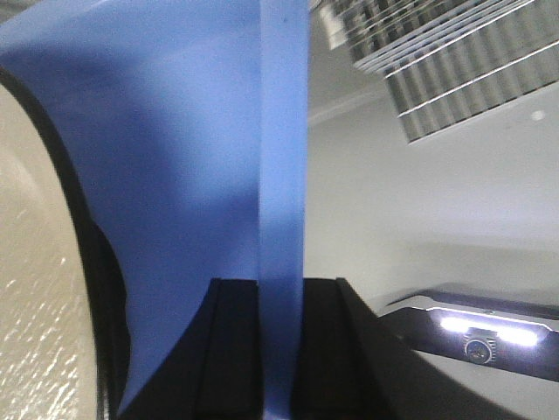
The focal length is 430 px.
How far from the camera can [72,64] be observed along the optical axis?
9.44 inches

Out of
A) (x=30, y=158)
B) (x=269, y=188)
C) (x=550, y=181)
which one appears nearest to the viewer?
(x=269, y=188)

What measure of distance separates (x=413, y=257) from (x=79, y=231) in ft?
3.601

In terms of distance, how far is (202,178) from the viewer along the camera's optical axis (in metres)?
0.228

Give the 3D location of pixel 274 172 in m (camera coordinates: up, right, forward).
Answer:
(0.005, -0.001, 0.103)

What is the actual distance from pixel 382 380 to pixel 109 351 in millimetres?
92

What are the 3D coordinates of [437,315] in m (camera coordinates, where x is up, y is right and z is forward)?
(-0.287, 0.379, 1.041)

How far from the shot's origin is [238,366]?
7.8 centimetres

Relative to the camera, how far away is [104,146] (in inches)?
9.27

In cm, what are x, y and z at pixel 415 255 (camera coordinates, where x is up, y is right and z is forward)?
(-15.5, 35.7, 113.4)

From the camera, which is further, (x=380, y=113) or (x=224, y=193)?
(x=380, y=113)

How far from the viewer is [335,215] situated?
1.277 meters

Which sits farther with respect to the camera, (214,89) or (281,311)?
(214,89)

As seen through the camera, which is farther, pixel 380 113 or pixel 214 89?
pixel 380 113

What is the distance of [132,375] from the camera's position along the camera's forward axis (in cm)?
17.4

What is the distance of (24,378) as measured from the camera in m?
0.179

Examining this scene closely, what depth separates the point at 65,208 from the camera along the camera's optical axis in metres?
0.140

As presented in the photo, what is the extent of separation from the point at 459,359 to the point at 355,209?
46.8 centimetres

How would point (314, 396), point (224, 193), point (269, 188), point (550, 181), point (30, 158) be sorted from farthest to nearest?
1. point (550, 181)
2. point (224, 193)
3. point (30, 158)
4. point (269, 188)
5. point (314, 396)

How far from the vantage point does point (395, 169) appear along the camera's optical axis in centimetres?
114.9

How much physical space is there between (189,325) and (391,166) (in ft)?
3.659
